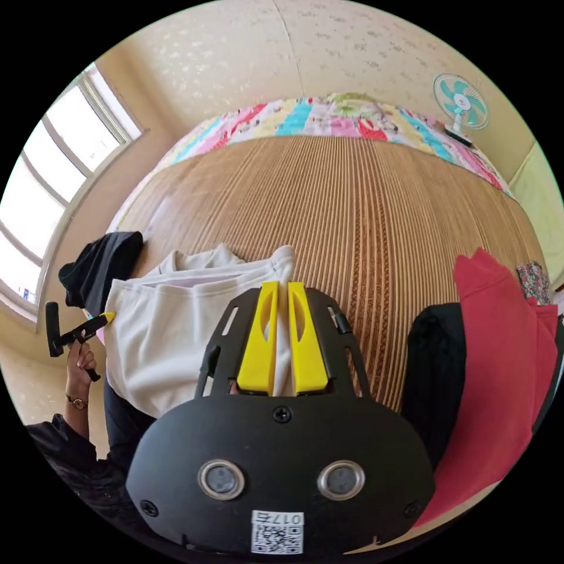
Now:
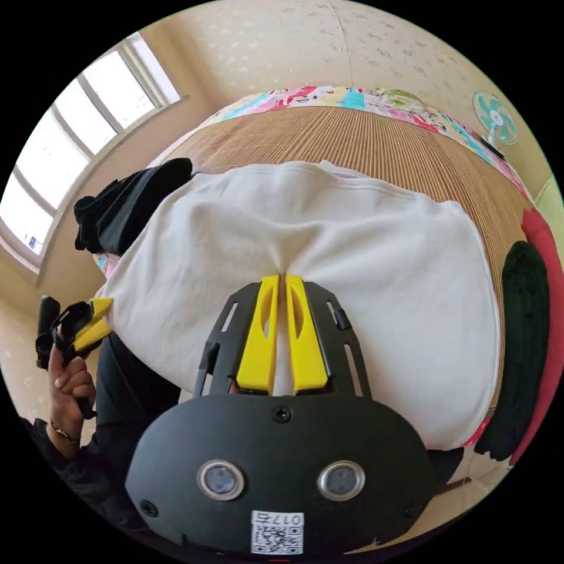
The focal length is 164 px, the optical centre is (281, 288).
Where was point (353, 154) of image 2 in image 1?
[250, 225]
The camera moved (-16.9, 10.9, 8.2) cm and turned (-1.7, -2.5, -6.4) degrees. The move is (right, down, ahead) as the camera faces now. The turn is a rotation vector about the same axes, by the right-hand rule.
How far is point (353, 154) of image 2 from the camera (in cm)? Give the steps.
In image 1: (250, 225)
Lens distortion: too large to triangulate
Depth by eye: about 22.9 cm
